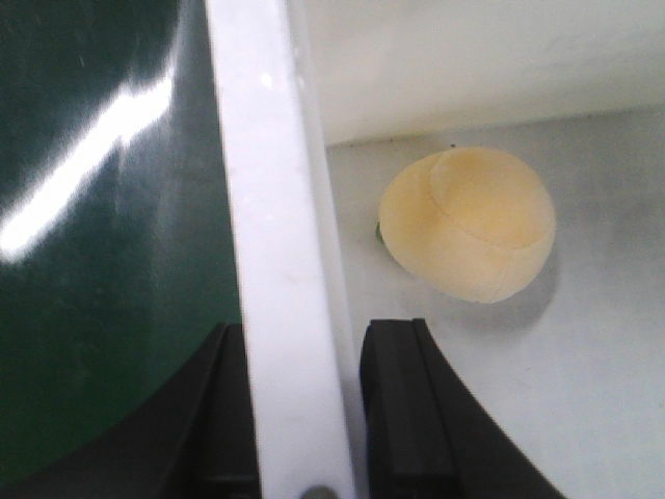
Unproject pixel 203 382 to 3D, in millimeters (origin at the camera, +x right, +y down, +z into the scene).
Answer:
(-20, 26, 87)

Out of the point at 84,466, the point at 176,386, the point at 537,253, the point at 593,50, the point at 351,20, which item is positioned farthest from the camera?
the point at 537,253

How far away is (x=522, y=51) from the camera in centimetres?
21.5

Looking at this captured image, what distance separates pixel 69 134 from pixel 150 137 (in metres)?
0.05

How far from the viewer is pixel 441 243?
24.0cm

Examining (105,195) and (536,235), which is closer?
(536,235)

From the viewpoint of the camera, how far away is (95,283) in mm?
296

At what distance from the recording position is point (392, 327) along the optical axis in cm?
10.3

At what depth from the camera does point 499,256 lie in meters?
0.24

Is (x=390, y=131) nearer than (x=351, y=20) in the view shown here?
No

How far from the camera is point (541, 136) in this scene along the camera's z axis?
1.094ft

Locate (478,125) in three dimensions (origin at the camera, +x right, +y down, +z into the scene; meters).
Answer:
(0.099, -0.065, 0.322)

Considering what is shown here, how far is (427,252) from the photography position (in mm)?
246

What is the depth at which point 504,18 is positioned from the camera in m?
0.19

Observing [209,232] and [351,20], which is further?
[209,232]

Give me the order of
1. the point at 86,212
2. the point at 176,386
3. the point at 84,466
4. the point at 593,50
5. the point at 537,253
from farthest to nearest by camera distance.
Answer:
the point at 86,212 → the point at 537,253 → the point at 593,50 → the point at 176,386 → the point at 84,466

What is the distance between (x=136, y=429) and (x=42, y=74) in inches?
12.33

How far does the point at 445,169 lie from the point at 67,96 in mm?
236

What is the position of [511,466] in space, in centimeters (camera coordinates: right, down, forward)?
(2.6, 3.2, 7.0)

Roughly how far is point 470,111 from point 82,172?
23.2cm

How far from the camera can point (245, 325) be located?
85 millimetres

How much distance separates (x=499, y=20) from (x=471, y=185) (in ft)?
0.25

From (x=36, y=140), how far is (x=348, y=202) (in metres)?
0.19
